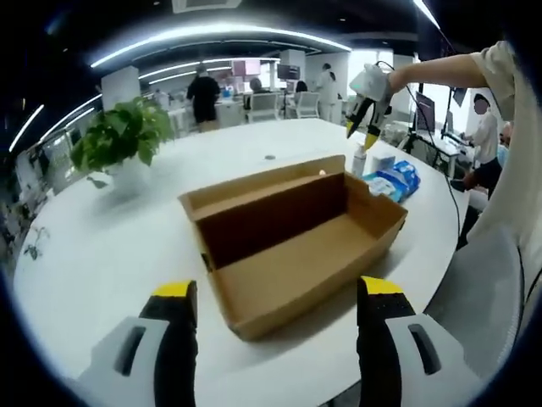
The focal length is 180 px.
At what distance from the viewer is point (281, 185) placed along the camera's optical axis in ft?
1.450

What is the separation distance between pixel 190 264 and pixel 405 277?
370 mm

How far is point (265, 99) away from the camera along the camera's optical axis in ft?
7.978

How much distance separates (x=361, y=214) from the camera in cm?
32.7

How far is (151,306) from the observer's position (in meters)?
0.064

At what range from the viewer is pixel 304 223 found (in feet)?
1.096

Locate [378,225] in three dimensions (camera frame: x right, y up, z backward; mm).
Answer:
(189, -45, -293)

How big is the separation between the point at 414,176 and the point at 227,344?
608 millimetres

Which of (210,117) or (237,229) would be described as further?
(210,117)

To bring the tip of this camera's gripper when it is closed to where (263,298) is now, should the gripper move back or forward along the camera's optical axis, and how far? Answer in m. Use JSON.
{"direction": "forward", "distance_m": 0.099}

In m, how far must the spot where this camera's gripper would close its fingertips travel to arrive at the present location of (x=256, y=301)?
0.132

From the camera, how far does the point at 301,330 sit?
0.186 m

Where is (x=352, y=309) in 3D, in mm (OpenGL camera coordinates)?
(106, -152, -204)

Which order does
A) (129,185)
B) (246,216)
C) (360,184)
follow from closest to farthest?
1. (246,216)
2. (360,184)
3. (129,185)

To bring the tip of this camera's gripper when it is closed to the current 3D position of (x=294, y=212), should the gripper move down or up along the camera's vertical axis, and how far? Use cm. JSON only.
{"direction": "up", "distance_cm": 3.2}

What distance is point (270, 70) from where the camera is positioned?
4734 mm

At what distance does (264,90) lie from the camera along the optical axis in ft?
7.865

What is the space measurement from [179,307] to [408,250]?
0.374 metres

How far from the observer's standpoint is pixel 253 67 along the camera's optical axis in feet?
8.888

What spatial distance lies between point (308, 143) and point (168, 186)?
57.5cm

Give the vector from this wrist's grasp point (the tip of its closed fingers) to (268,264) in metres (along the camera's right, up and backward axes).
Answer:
(-0.012, -0.048, -0.147)

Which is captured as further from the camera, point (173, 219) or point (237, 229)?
point (173, 219)

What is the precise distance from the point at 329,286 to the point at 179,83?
660.1 centimetres

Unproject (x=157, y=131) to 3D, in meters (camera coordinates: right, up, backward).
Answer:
(-0.370, 0.218, -0.432)

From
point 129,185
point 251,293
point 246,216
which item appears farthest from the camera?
point 129,185

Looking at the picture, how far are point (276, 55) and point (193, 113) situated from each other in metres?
4.812
